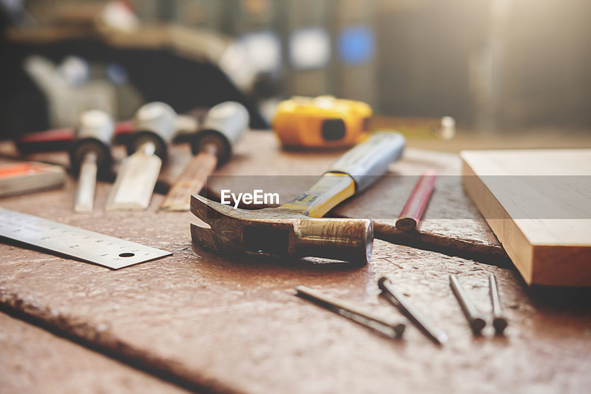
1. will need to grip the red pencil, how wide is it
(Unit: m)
Roughly 0.016m.
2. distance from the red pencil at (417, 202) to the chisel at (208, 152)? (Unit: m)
Roughly 0.238m.
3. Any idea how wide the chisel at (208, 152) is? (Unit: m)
Roughly 0.040m.
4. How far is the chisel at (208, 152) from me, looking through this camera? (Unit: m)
Roughly 0.641m.
